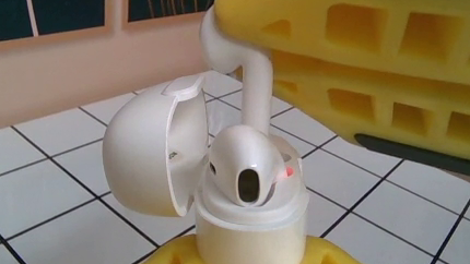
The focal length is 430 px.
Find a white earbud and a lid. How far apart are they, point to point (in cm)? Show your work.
White earbud: pixel (253, 170), depth ≈ 7.1 cm
Lid: pixel (154, 153), depth ≈ 7.2 cm
Difference across the image ≈ 1.6 cm
Depth difference = 7.2 - 7.1 = 0.1 cm
Total distance = √(difference across the image² + depth difference²) = √(1.6² + 0.1²) = 1.6 cm
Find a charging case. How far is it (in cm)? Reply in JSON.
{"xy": [247, 247], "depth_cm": 7.1}
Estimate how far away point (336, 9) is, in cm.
7.9
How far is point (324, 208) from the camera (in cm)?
49.5
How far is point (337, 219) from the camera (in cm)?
48.1
